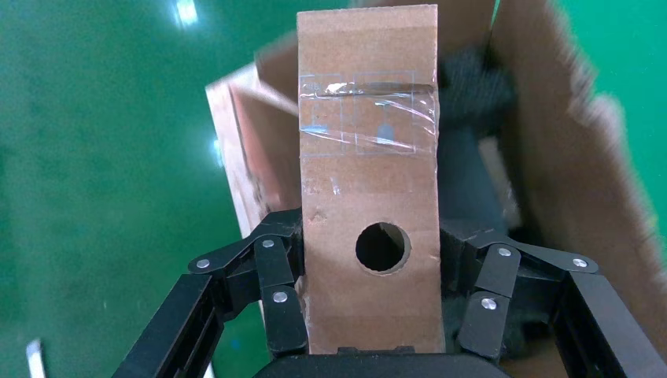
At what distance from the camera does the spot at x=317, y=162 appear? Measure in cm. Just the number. 13.5
